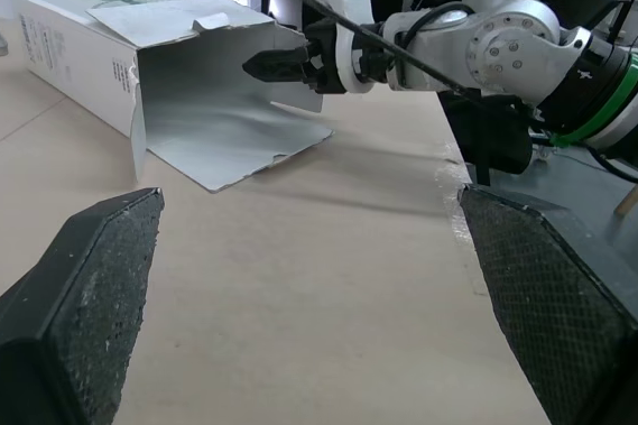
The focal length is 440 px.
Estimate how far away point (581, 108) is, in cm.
28.8
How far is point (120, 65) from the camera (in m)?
0.340
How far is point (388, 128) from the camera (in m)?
0.427
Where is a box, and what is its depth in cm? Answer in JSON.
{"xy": [192, 117], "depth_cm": 41.0}
